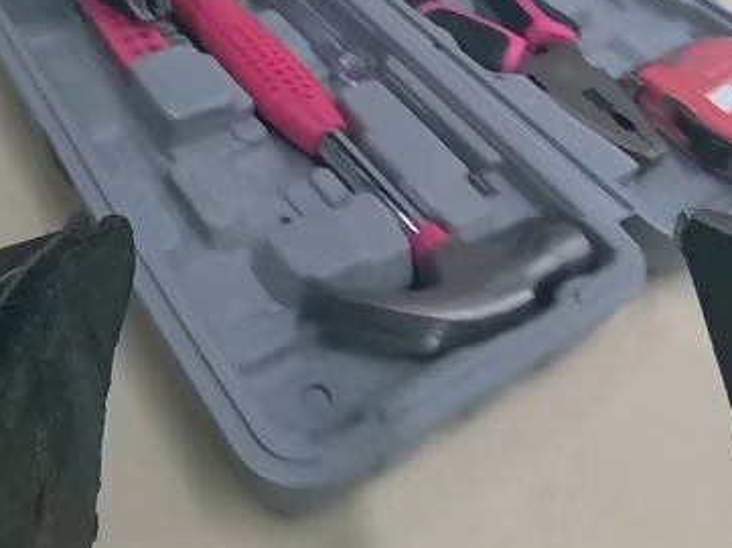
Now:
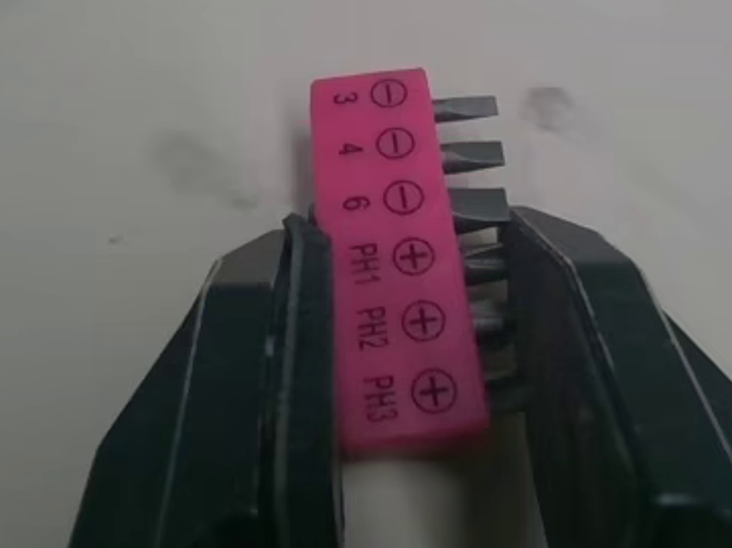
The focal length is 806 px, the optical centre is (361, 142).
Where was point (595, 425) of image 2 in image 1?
on the gripper
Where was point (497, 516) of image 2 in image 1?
out of view
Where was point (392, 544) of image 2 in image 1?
out of view
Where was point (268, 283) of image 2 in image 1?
on the gripper
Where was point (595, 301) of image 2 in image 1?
on the gripper
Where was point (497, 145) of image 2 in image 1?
out of view
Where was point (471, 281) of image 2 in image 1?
out of view
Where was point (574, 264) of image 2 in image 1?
on the gripper
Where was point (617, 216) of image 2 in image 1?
out of view
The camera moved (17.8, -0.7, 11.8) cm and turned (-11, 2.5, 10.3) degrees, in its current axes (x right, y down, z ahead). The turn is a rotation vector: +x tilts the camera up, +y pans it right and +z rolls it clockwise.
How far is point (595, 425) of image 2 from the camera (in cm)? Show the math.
Same point in image 1: it moves with the camera, so can't triangulate
Depth by eye ≈ 6.3 cm
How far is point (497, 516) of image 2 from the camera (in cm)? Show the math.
Same point in image 1: out of view, so can't triangulate
Depth by eye ≈ 9.0 cm
